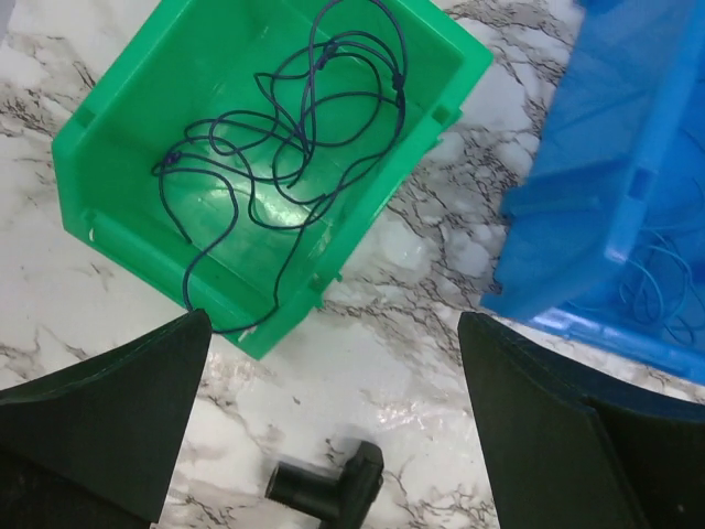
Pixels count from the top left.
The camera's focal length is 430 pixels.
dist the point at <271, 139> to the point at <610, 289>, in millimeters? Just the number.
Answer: 233
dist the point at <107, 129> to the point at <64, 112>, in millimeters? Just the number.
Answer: 93
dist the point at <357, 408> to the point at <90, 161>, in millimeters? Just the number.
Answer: 197
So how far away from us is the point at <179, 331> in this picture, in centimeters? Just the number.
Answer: 12.3
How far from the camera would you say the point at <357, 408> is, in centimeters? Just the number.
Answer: 27.1
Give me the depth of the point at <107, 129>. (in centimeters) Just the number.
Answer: 17.6
